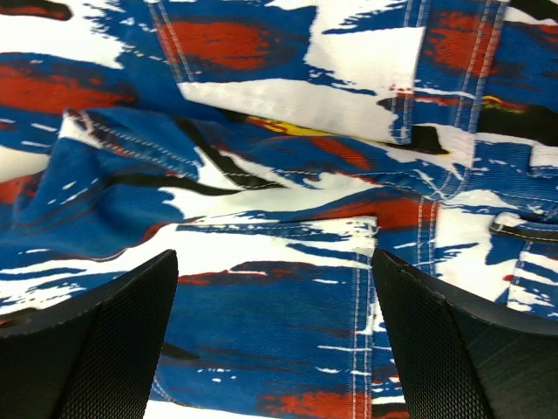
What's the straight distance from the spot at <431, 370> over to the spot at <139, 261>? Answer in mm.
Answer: 190 millimeters
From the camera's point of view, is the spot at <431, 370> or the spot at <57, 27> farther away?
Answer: the spot at <57, 27>
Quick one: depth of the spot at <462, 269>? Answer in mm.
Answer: It's 196 millimeters away.
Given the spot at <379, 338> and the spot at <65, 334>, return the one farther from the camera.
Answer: The spot at <379, 338> is further.
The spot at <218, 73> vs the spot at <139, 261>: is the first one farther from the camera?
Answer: no
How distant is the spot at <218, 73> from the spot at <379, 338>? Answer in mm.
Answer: Somewhere around 184 millimeters.
